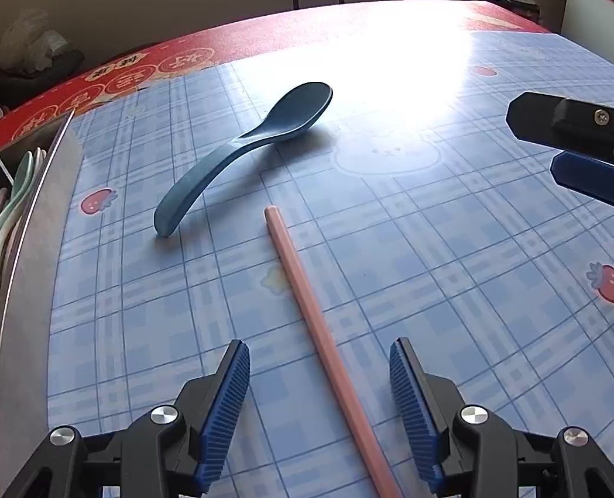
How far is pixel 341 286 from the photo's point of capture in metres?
0.149

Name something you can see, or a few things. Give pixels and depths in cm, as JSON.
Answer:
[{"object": "pink chopstick", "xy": [320, 333], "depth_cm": 13.3}, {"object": "checked tablecloth", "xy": [467, 275], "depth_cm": 14.6}, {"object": "metal tray", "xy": [27, 275], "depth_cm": 13.5}, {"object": "blue spoon", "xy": [250, 146], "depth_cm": 19.7}]

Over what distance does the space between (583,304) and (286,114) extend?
20.3 centimetres

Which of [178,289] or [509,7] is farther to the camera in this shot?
[509,7]

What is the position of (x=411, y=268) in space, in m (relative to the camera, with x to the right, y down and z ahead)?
(0.045, 0.008, 0.152)

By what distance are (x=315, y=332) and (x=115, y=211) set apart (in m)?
0.148

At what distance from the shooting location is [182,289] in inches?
6.17

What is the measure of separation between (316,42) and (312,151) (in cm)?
22.5

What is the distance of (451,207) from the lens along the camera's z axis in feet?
0.570

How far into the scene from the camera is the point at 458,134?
0.218 metres

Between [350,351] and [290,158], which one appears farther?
[290,158]

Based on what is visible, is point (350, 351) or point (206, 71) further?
point (206, 71)

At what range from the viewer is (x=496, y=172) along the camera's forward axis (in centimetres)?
18.9

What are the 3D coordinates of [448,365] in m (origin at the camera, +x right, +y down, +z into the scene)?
(0.052, 0.043, 0.122)

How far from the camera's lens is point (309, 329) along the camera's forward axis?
0.136 m

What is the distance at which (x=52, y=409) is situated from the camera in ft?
0.390

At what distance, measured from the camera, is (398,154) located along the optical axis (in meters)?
0.206
